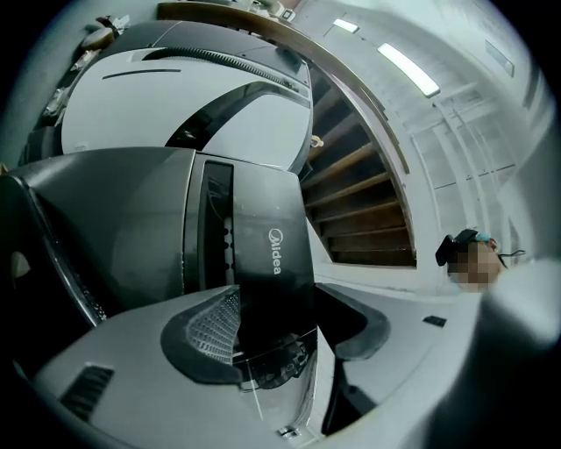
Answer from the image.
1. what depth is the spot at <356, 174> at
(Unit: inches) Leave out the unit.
45.3
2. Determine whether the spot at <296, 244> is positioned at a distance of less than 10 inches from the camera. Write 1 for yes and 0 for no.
1
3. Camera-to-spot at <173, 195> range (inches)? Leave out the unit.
3.6
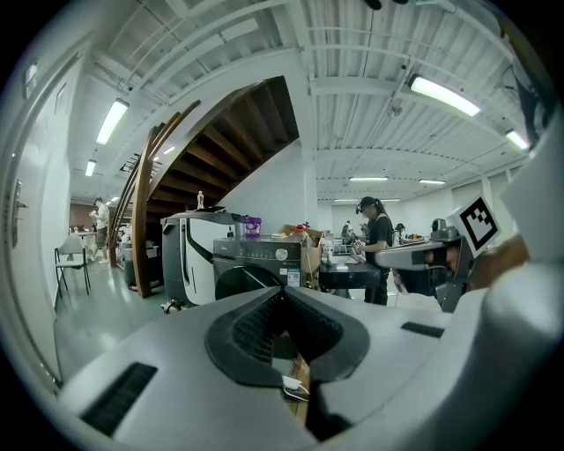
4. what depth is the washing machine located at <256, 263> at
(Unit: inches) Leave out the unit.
28.9
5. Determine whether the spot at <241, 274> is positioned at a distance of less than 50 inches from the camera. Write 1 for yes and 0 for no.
1
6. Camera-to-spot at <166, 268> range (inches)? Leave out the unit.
39.9
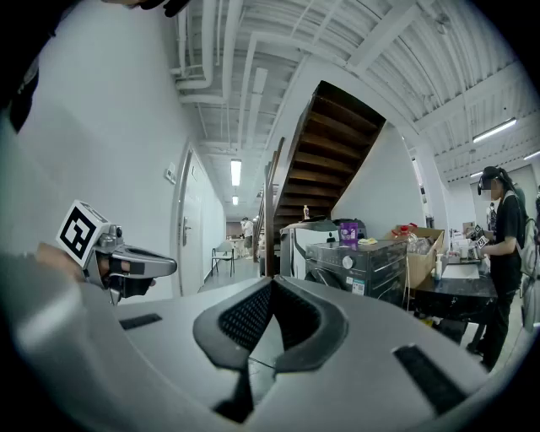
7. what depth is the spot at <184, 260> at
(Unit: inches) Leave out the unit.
52.3
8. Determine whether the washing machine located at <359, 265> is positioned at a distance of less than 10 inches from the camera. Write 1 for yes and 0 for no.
0
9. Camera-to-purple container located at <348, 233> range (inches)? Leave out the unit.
41.1
